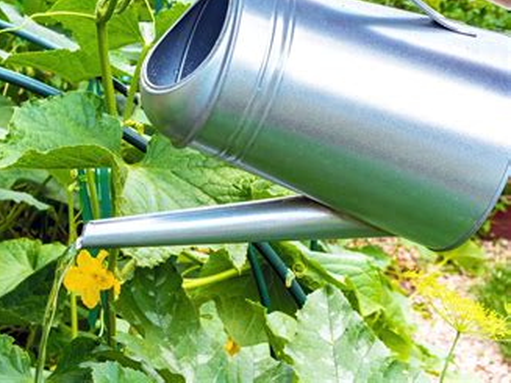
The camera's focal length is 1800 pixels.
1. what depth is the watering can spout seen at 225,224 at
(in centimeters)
146.0 centimeters
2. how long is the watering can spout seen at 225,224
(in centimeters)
25.0 centimeters
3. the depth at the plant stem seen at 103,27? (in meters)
1.901 meters
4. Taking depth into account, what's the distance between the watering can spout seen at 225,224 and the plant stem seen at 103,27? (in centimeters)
48.7 centimeters
